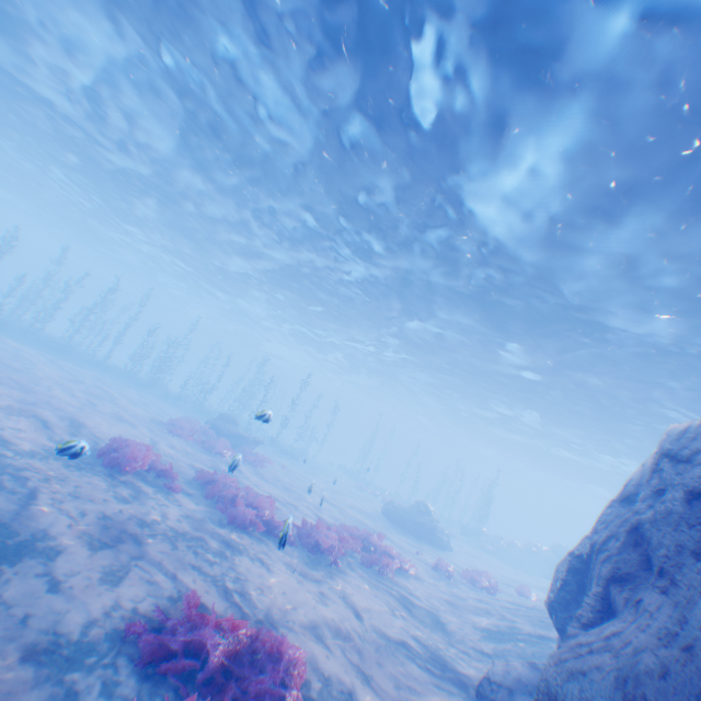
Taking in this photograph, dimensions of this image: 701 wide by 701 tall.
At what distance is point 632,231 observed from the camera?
10.6m

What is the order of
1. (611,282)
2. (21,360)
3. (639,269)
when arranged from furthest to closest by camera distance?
(21,360)
(611,282)
(639,269)

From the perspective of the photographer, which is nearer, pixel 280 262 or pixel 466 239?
pixel 466 239

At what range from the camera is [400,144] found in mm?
11398

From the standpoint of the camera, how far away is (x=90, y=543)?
20.9ft

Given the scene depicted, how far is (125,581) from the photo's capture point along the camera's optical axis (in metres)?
5.92

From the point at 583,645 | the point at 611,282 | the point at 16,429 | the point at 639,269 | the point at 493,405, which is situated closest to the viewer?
the point at 583,645

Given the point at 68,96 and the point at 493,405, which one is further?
the point at 493,405

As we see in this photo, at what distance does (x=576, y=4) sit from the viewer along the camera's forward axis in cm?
674

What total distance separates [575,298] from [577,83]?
8.75m

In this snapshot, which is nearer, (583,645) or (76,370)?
(583,645)

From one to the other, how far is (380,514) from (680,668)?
917 inches

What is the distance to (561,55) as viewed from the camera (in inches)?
297

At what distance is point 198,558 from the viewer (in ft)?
24.6

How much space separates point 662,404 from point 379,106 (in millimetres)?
21284

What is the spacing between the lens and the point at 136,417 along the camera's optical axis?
59.6 ft

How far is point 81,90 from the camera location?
1650 centimetres

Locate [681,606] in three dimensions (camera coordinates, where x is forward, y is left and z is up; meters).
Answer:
(4.22, -3.99, -3.08)

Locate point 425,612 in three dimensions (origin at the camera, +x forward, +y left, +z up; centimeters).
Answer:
(1046, -224, -783)

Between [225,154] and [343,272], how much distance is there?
8.84m

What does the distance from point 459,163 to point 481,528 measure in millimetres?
34753

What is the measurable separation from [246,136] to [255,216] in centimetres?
615

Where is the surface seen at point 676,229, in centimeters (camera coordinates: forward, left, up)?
(993, -923, 343)
